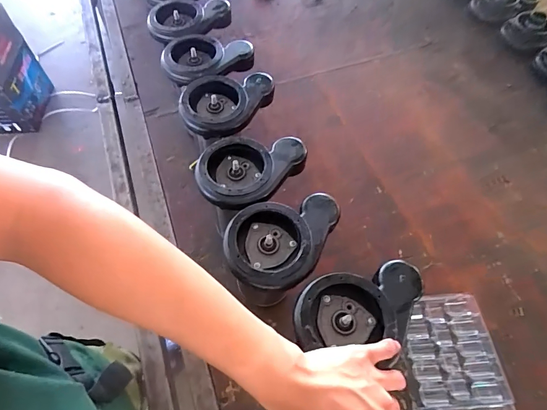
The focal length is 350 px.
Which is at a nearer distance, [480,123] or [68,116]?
[480,123]

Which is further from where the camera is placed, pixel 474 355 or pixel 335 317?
pixel 474 355

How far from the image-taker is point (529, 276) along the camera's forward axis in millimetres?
669

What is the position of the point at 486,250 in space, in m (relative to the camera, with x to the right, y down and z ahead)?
(0.389, 0.083, 0.691)

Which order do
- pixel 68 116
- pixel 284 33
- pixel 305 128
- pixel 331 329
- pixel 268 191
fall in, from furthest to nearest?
pixel 68 116 → pixel 284 33 → pixel 305 128 → pixel 268 191 → pixel 331 329

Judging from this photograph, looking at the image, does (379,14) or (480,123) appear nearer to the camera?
(480,123)

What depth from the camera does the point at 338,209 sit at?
1.675 ft

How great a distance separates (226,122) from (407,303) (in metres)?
0.372

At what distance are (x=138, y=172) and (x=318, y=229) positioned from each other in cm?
45.0

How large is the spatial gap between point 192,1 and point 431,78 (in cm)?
62.4

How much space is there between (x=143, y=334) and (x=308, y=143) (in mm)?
495

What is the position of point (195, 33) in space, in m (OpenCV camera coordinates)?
(-0.152, -0.329, 0.670)

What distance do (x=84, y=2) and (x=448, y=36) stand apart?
3.355 ft

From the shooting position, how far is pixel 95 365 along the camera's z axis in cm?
44.6

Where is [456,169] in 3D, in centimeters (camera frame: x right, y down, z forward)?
(38.9, -7.7, 79.6)

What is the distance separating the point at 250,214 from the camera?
1.591 ft

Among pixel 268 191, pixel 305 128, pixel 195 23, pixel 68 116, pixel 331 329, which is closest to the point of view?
pixel 331 329

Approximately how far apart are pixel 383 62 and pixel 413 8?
26.8 cm

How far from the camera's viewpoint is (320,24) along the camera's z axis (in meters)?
1.013

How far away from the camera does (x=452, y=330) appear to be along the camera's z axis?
594 millimetres

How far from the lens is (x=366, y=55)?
3.155 feet

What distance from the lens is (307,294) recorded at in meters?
0.429

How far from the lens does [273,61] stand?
0.892 meters
